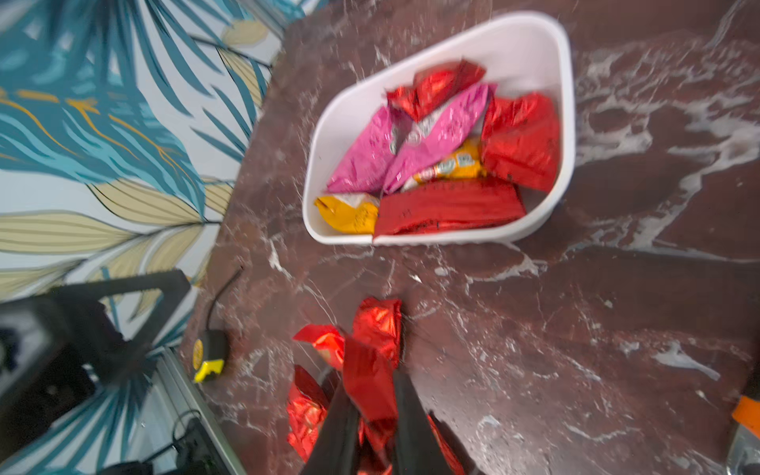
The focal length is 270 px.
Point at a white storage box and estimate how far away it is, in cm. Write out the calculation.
Location: (518, 45)
Edges: (435, 44), (440, 243)
Span in pixels = √((440 - 435)² + (243 - 44)²) = 199 px
True span ≈ 16.8 cm
Distance = focal length × true span / span in pixels = 270 × 16.8 / 199 = 22.8 cm
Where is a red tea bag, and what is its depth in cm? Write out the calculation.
Location: (444, 80)
Edges: (425, 69), (446, 100)
Span in pixels = √((446 - 425)² + (100 - 69)²) = 37 px
True span ≈ 3.1 cm
Distance = focal length × true span / span in pixels = 270 × 3.1 / 37 = 22.6 cm
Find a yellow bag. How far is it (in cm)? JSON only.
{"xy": [346, 210], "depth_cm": 28.1}
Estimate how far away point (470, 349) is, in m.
0.23
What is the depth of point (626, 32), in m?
0.21
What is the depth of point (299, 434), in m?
0.28
